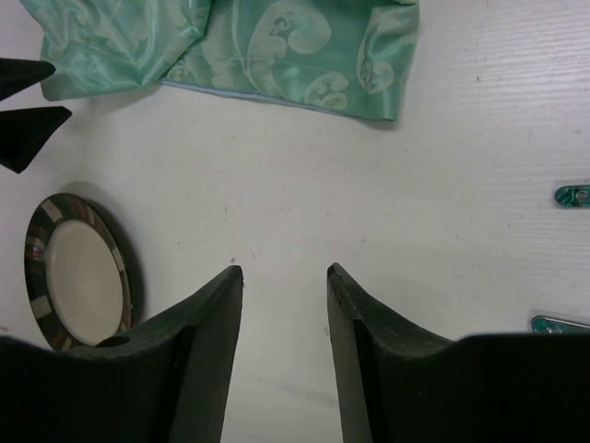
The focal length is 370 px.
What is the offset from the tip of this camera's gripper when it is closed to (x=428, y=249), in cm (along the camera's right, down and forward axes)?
(9.7, -0.2, 10.4)

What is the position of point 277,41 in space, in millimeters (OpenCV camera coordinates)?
(-15, -143, 285)

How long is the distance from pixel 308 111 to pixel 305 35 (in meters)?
0.056

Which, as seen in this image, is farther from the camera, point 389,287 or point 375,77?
point 389,287

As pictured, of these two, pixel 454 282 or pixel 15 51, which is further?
pixel 15 51

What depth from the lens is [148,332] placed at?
3.16 inches

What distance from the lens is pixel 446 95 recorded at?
23.0cm

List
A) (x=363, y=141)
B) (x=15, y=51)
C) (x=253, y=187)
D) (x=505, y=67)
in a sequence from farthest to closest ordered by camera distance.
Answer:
(x=15, y=51)
(x=253, y=187)
(x=363, y=141)
(x=505, y=67)

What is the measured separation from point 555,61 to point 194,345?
239mm

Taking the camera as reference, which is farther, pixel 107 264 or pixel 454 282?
pixel 107 264

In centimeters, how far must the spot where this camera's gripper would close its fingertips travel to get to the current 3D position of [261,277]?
18.3

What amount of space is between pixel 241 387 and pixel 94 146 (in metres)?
0.312

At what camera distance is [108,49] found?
37.4 centimetres

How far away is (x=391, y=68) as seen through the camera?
238 millimetres

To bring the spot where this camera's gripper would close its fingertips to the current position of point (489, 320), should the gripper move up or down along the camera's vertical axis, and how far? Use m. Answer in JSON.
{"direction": "down", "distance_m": 0.045}

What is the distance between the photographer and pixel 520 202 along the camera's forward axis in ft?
0.718

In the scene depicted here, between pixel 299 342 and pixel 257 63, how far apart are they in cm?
23.8

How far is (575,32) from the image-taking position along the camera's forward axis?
197mm

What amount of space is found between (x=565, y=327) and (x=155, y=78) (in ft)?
1.268

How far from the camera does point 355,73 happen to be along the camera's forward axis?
26.2 cm

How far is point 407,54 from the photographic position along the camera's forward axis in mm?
235

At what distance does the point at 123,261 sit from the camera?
1.257ft

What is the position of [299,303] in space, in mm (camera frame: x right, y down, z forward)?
(2, 67, 311)

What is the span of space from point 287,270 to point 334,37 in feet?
0.613

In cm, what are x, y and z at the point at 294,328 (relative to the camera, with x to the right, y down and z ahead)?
(-0.2, 9.0, 31.7)

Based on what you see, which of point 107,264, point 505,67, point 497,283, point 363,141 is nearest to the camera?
point 505,67

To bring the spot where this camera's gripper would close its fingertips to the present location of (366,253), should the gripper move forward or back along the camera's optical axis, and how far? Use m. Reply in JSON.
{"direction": "forward", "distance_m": 0.127}
